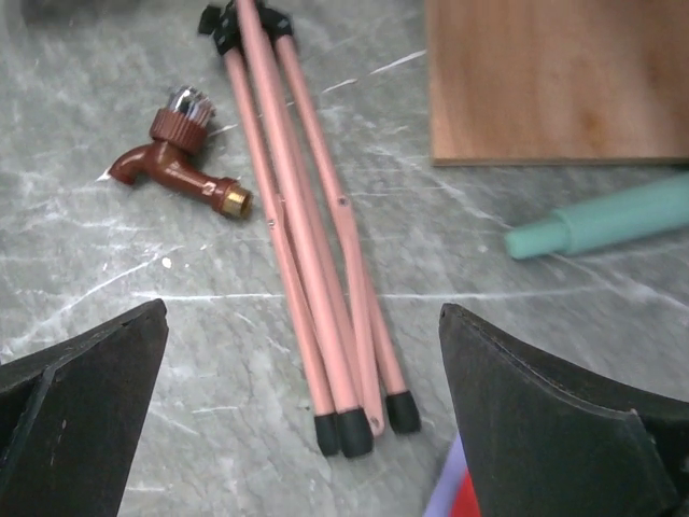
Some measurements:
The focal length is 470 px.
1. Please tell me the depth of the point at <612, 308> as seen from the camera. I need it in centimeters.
The point at <612, 308> sits about 32.6 centimetres away.
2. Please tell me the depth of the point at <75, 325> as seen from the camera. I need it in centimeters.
The point at <75, 325> sits about 32.1 centimetres away.
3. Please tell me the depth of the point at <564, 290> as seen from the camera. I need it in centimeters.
The point at <564, 290> sits about 32.9 centimetres away.
